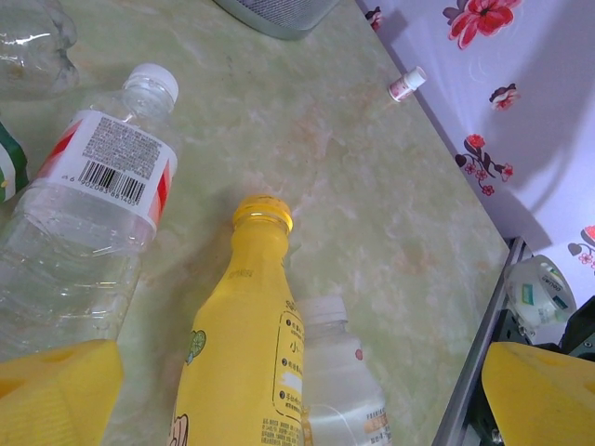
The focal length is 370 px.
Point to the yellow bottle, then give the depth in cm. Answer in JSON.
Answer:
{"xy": [246, 343], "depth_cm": 18.2}

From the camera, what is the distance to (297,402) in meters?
0.187

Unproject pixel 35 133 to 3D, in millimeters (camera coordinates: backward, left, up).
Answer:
(-221, 160, 55)

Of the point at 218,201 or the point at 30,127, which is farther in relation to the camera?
the point at 218,201

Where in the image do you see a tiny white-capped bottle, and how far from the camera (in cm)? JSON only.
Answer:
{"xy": [406, 85], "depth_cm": 53.7}

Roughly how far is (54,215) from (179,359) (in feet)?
0.377

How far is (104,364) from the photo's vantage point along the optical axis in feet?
0.295

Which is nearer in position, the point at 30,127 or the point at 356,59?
the point at 30,127

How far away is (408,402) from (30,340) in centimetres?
30.3

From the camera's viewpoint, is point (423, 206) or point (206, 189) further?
point (423, 206)

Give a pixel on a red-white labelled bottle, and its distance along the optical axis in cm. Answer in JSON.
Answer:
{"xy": [93, 213], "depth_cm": 16.6}

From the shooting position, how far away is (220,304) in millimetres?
200

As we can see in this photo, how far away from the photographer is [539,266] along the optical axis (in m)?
0.541

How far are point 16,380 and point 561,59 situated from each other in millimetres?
706

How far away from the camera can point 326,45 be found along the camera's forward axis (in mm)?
490

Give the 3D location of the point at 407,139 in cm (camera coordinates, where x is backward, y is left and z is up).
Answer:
(-53.2, -16.1, 12.1)

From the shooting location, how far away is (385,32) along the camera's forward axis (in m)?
0.669

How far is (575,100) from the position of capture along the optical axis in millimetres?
550

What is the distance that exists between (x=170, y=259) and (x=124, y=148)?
8.5cm

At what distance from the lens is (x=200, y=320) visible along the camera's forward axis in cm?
20.1

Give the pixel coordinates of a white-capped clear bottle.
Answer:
(343, 390)
